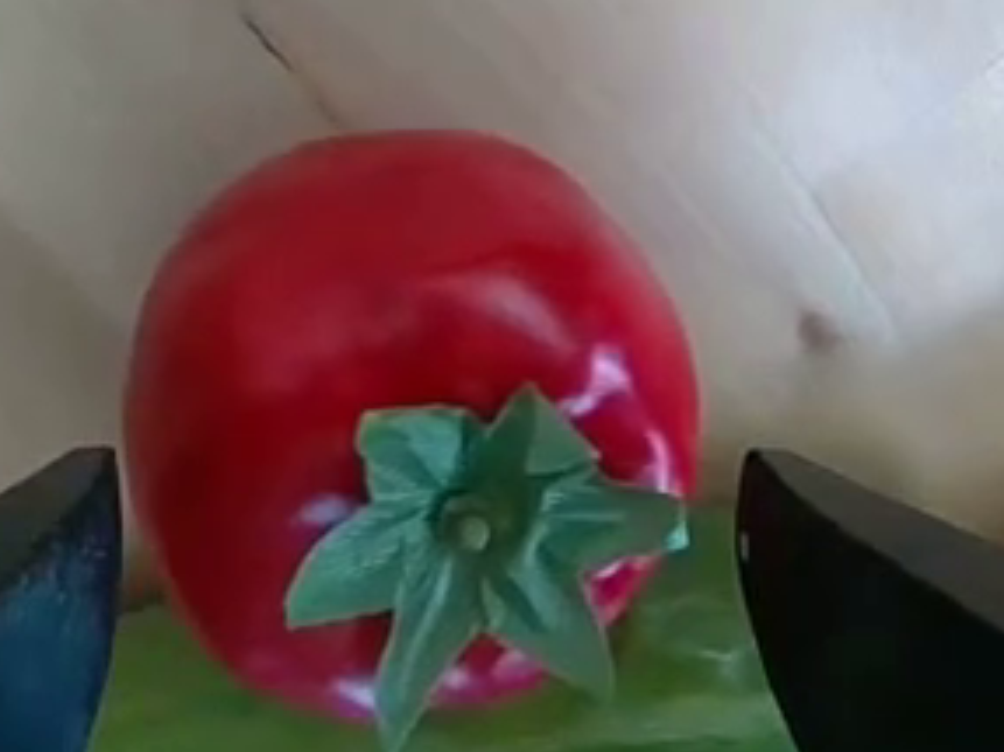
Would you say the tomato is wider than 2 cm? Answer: Yes
